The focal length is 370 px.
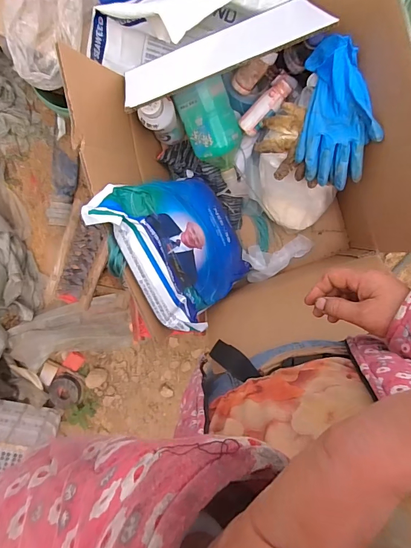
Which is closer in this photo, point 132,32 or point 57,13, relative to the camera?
point 132,32

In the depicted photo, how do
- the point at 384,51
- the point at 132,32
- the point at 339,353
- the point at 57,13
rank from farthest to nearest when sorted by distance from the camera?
the point at 57,13, the point at 132,32, the point at 384,51, the point at 339,353

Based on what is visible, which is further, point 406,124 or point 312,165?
point 312,165

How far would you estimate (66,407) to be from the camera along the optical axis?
1.370 meters

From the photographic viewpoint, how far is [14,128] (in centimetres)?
129.6

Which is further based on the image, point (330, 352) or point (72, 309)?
point (72, 309)

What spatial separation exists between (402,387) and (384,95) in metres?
0.447

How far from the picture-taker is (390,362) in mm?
339

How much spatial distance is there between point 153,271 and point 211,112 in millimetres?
333

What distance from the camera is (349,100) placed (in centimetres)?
56.5

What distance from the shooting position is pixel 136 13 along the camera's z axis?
677 mm

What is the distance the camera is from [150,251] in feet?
1.725

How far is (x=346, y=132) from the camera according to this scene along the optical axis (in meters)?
0.567

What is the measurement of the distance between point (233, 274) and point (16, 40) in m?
0.766

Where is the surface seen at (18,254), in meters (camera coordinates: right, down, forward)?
(-0.644, -0.068, 1.258)

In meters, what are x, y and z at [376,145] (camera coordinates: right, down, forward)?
(0.272, -0.205, 0.582)

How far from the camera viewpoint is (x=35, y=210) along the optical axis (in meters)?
1.319

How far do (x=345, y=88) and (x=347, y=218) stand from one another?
0.961ft

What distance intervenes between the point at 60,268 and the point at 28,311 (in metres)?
0.349

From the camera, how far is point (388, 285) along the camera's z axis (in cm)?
37.5

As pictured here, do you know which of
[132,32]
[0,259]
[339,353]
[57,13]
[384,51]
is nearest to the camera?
[339,353]

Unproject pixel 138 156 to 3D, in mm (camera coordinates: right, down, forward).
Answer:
(-128, -225, 700)

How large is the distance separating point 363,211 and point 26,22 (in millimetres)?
886
